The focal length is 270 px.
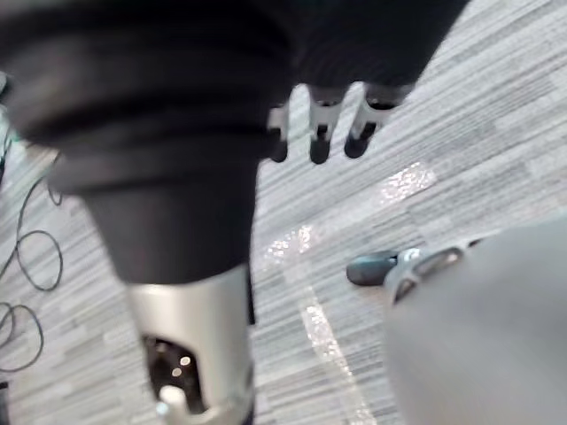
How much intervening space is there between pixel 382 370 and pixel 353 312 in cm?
13.1

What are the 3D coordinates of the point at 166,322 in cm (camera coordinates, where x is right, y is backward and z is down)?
(-2.8, -6.7, 2.5)

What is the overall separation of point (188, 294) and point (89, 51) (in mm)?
52

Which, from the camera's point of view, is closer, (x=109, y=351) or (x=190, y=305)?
(x=190, y=305)

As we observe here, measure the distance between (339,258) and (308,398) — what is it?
338mm

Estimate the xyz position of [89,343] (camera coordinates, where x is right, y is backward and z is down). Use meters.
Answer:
(-0.633, -0.902, 0.411)

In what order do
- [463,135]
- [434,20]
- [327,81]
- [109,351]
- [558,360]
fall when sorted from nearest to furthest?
[434,20]
[327,81]
[558,360]
[463,135]
[109,351]

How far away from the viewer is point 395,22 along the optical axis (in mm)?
62

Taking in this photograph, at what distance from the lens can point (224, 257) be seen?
0.238 feet

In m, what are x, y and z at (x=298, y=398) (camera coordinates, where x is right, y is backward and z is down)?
(0.052, -0.633, 0.421)

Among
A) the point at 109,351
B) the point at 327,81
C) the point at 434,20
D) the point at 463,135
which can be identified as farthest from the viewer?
the point at 109,351

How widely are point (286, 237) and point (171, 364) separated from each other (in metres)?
0.619

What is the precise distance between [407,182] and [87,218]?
41.74 inches

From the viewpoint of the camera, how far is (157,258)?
0.064m

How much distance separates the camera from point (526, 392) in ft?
0.503

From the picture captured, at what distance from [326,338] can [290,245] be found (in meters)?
0.236

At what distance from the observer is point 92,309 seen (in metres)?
0.916

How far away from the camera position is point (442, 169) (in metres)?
0.577

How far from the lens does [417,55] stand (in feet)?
0.240

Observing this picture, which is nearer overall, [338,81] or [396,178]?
[338,81]

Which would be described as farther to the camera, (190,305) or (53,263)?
(53,263)

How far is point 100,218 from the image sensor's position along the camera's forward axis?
0.194 feet

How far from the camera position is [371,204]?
2.040 ft
